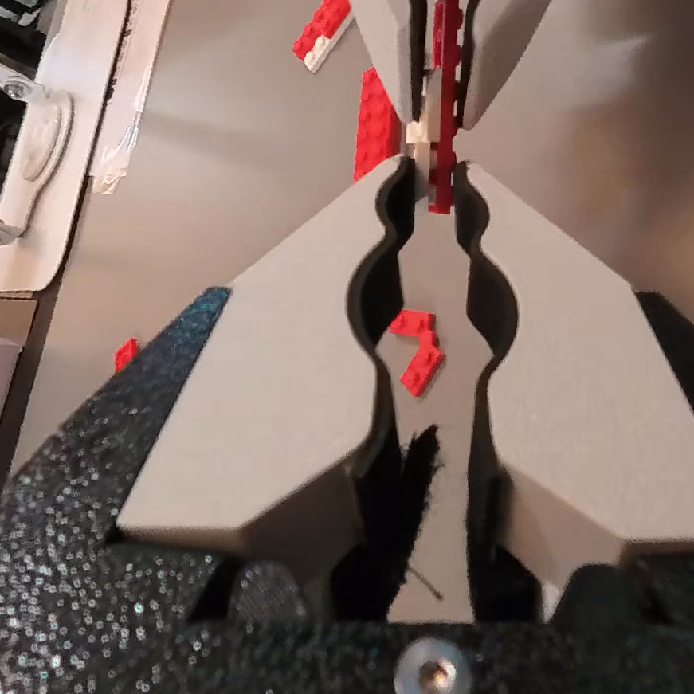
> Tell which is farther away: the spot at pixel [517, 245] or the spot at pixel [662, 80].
the spot at pixel [662, 80]
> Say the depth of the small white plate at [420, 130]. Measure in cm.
13.5 centimetres
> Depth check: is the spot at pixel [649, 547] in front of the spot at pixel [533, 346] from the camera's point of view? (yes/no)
yes
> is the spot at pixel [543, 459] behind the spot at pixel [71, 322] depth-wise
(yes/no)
no
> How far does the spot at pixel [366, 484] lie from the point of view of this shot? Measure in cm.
7.6 centimetres
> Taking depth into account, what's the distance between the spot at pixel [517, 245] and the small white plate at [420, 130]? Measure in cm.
4.8 centimetres
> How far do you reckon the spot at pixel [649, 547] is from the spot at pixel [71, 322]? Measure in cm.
40.3 centimetres
